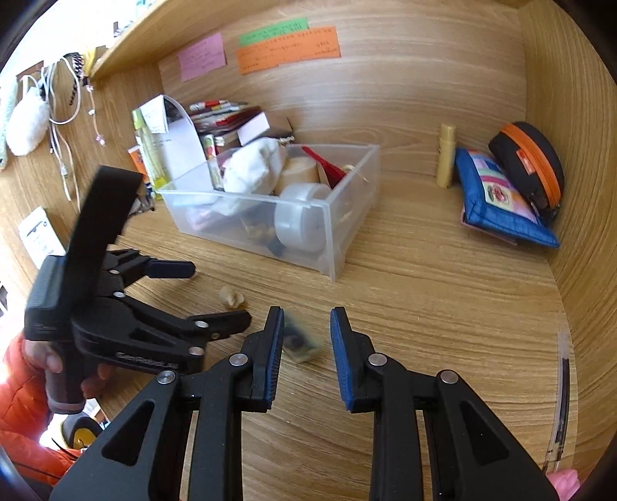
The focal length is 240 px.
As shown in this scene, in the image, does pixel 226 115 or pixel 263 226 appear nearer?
pixel 263 226

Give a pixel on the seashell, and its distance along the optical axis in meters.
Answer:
(231,298), 0.193 meters

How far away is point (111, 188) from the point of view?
3.34 inches

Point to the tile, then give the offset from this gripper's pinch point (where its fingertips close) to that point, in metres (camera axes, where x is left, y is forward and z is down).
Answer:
(301, 342), offset (0.003, 0.028, 0.023)

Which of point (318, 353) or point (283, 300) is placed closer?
point (318, 353)

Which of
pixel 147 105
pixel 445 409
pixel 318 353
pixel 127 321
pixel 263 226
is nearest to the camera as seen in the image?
pixel 445 409

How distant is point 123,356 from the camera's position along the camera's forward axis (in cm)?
9.1

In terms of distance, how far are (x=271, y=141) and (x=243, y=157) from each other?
3.7 centimetres

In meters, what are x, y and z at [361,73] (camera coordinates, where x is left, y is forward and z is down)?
(-0.093, 0.299, -0.300)

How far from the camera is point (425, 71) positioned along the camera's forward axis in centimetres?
25.1

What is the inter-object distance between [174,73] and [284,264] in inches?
22.82

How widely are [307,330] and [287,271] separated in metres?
0.071

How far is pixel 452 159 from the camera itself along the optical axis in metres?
0.283

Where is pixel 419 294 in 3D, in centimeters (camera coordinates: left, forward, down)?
(-9.9, 18.6, 3.3)

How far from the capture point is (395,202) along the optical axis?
0.305 m

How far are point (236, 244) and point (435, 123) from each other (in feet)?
1.173

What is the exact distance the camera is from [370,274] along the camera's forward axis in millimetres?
213

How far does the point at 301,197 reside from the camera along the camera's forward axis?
0.654 ft

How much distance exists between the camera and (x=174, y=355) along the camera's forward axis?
0.104 meters
